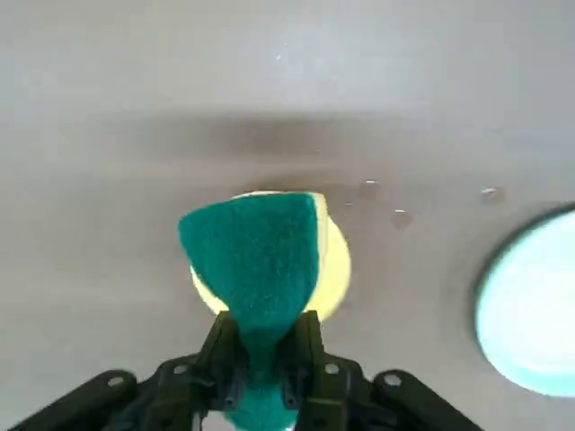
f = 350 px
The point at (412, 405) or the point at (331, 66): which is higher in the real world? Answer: point at (412, 405)
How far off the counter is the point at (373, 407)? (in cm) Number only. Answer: 21
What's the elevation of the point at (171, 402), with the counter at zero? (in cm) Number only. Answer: 22
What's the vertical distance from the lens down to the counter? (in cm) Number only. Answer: 28
